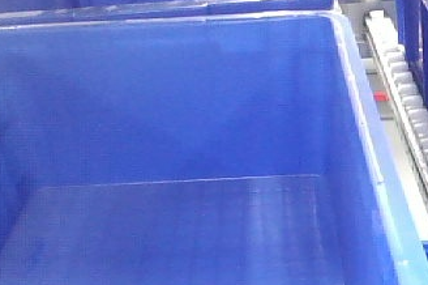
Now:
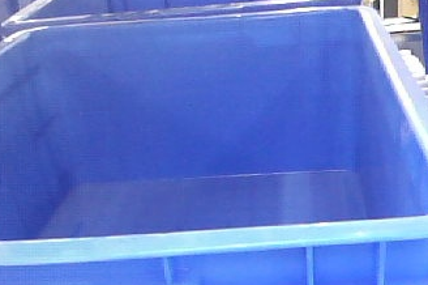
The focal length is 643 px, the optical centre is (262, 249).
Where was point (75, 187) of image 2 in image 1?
[35, 193]
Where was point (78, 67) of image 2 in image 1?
[33, 72]
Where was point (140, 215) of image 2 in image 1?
[105, 229]
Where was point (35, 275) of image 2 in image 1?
out of view
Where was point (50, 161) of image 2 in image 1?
[7, 172]
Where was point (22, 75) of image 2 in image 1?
out of view
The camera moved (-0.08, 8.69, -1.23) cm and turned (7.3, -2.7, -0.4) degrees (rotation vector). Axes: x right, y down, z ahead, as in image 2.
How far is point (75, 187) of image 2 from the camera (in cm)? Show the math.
In image 1: (35, 193)
Lens distortion: small
With the camera's turn undone = (35, 193) rotated by (-7.3, 2.7, 0.4) degrees = (69, 274)
Shift in y = 274 - 187 = 87 px
Pixels from centre = 274 - 249 = 25 px
Depth = (focal length × move down - pixels from centre × move ahead) / shift = (643 × 8.69 - 25 × (-1.23)) / 87 = (5587.67 - (-30.75)) / 87 = 5618.42 / 87 = 64.6 cm
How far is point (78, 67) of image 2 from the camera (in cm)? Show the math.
In image 1: (33, 72)
Lens distortion: small
With the camera's turn undone = (33, 72) rotated by (-7.3, 2.7, 0.4) degrees = (73, 158)
Shift in y = 158 - 67 = 91 px
Pixels from centre = 158 - 249 = -91 px
Depth = (focal length × move down - pixels from centre × move ahead) / shift = (643 × 8.69 - (-91) × (-1.23)) / 91 = (5587.67 - 111.93) / 91 = 5475.74 / 91 = 60.2 cm
